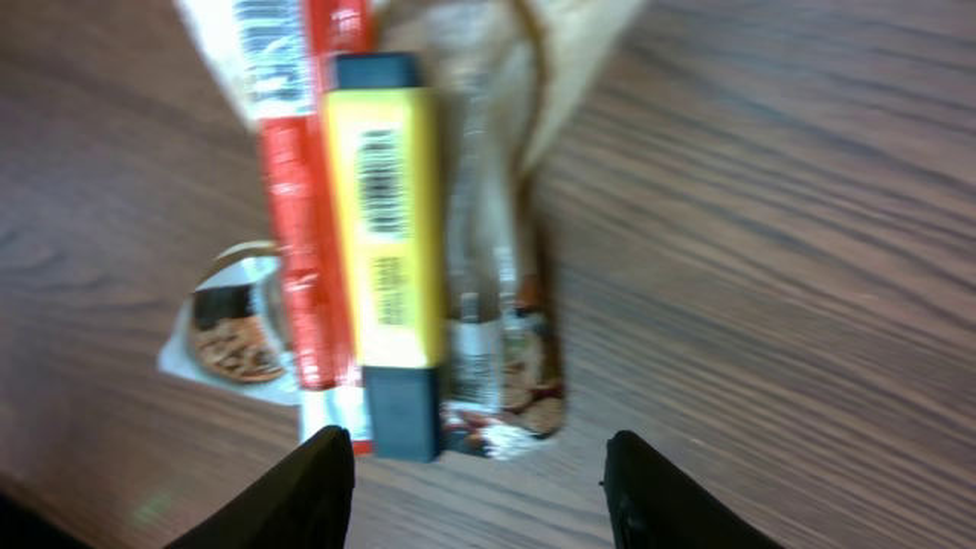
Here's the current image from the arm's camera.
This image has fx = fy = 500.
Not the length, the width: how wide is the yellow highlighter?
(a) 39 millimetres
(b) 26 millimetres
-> b
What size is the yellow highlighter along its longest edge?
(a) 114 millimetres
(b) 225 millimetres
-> a
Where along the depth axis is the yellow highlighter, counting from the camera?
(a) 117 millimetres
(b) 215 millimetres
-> a
